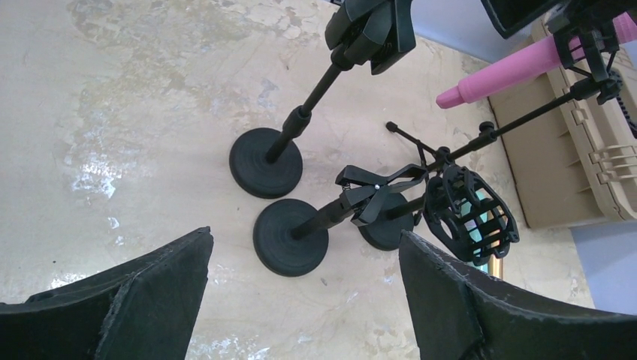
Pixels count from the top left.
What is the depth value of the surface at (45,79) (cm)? It's roughly 39.2 cm from the lens.
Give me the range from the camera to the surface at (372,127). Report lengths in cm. Depth: 60.3 cm.
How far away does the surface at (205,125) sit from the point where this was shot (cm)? It's 46.2 cm away.
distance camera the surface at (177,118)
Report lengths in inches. I'd say 17.6 in.
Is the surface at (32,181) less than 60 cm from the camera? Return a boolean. True
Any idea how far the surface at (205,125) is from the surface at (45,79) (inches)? I get 7.5 in.
